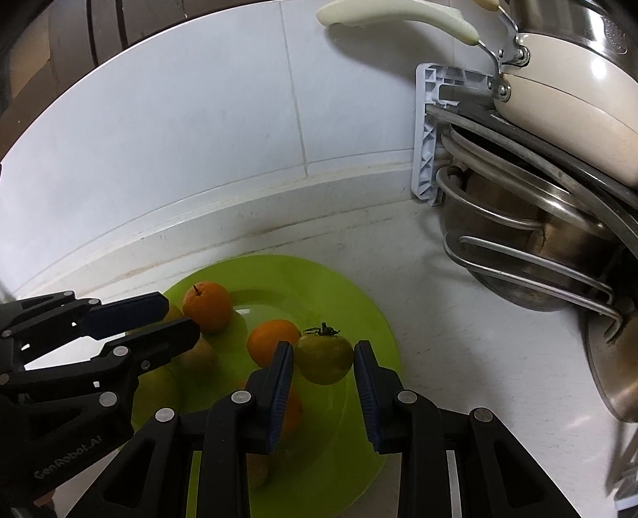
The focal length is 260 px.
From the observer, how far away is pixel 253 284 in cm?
21.4

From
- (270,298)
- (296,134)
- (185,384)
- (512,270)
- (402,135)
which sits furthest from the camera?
(402,135)

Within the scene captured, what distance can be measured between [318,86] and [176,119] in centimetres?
13.9

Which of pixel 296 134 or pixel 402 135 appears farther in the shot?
pixel 402 135

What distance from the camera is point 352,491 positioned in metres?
0.091

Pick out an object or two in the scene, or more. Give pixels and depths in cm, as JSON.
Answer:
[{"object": "green persimmon", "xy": [324, 358], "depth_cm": 11.3}, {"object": "pot rack", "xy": [429, 128], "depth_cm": 22.1}]

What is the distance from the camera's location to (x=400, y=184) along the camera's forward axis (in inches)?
11.46

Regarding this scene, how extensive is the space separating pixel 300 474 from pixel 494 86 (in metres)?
0.310

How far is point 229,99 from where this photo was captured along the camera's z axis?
200mm

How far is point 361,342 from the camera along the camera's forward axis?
0.112m

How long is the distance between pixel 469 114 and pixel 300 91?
153 mm

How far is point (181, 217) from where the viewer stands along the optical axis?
0.256 meters

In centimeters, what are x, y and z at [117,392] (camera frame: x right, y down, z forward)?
(-7.1, 4.4, 6.1)

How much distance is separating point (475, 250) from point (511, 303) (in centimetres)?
9.2

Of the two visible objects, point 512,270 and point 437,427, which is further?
point 512,270

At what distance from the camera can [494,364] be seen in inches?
5.76

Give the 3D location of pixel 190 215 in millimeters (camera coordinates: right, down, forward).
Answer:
(-140, -49, 256)

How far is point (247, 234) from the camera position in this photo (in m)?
0.285
